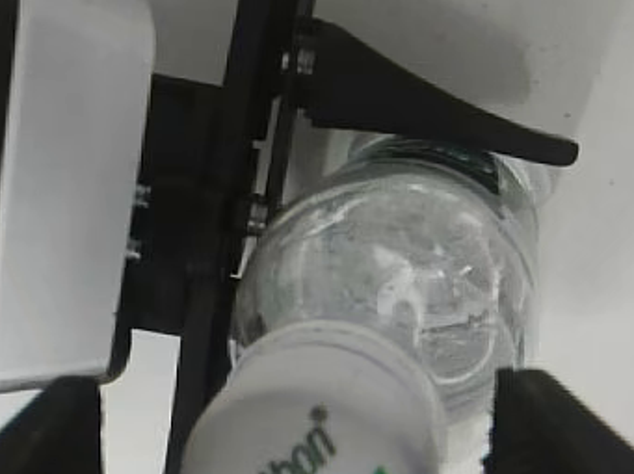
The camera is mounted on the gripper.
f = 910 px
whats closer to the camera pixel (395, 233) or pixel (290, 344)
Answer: Pixel (290, 344).
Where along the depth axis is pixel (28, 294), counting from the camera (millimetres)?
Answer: 150 mm.
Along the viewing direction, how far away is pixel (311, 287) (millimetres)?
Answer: 155 mm.
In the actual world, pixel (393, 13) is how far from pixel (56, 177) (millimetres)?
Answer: 149 mm.
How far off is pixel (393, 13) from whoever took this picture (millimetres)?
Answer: 269 mm.
